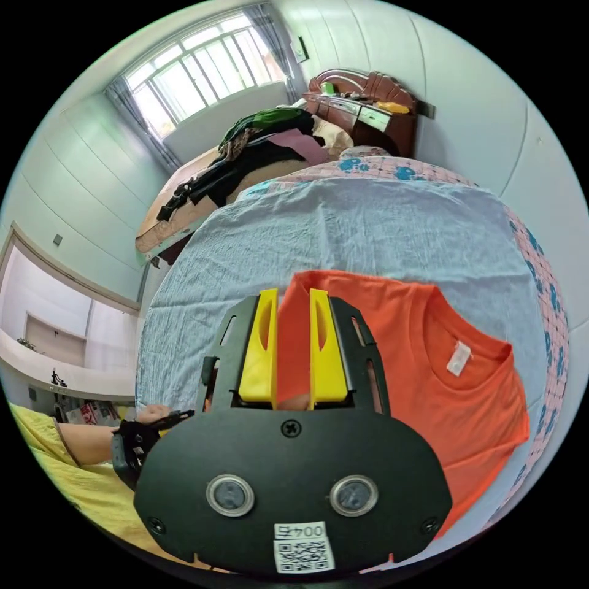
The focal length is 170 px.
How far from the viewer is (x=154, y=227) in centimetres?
100.3

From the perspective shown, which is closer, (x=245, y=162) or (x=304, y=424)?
(x=304, y=424)

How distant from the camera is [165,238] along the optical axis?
1085 mm

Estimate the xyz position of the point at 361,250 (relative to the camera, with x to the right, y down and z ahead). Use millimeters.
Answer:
(100, -74, 246)

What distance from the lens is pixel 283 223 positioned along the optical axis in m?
0.303

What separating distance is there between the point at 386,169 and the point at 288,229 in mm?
298

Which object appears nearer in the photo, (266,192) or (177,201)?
(266,192)

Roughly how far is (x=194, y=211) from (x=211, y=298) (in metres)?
1.071

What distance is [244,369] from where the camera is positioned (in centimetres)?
6.8

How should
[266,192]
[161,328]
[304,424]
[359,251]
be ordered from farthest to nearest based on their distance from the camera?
[266,192] → [161,328] → [359,251] → [304,424]

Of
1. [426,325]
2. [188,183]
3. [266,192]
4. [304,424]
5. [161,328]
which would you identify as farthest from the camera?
[188,183]

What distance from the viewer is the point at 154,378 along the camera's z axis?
0.853 feet

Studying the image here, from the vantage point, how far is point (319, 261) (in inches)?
10.07

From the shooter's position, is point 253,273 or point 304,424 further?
point 253,273

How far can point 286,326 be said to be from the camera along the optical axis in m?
0.225

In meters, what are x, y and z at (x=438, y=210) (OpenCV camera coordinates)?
(0.271, -0.166, 0.230)

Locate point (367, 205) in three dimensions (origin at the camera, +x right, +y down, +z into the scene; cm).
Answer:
(13.2, -16.9, 27.1)

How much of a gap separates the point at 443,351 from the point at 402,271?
0.124 meters

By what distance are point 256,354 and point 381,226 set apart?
28.0 cm

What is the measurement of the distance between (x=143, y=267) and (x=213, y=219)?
2.038 metres

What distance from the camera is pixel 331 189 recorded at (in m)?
0.287

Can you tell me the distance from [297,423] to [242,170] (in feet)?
3.920

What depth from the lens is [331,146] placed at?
0.753 m
